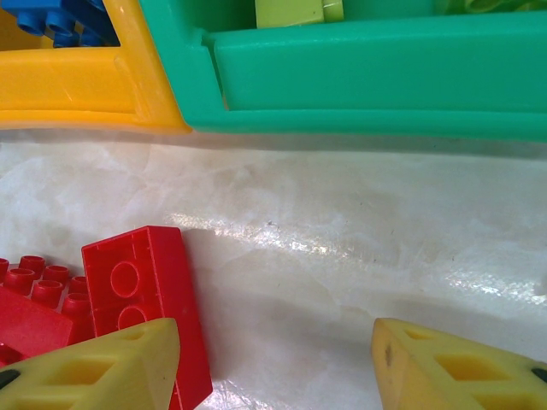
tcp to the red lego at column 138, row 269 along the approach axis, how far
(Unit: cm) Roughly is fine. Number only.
3
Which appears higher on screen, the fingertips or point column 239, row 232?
point column 239, row 232
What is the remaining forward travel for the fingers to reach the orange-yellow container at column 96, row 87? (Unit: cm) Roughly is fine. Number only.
5
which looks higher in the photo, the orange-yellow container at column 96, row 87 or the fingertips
the orange-yellow container at column 96, row 87
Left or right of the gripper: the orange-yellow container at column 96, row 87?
left
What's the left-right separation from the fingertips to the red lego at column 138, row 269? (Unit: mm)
left: 49
